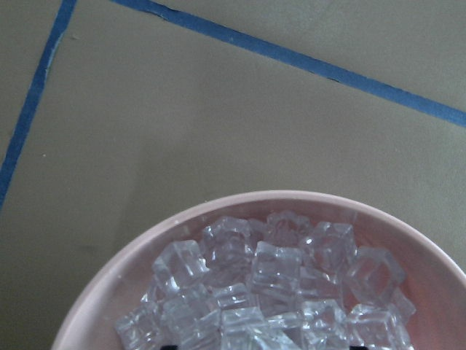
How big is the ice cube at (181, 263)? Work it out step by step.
Real span ≈ 2.9 cm
Edges: (154, 277), (200, 254)
Span in pixels = √((200 − 154)² + (277 − 254)²) = 51 px
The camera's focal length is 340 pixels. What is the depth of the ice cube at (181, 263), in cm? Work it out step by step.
Depth = focal length × real span ÷ span in pixels = 340 × 2.9 ÷ 51 = 19.3 cm
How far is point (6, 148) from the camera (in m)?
0.232
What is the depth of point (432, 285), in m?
0.162
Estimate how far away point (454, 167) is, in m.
0.240
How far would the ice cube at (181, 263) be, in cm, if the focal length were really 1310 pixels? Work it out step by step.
Depth = focal length × real span ÷ span in pixels = 1310 × 2.9 ÷ 51 = 74.5 cm
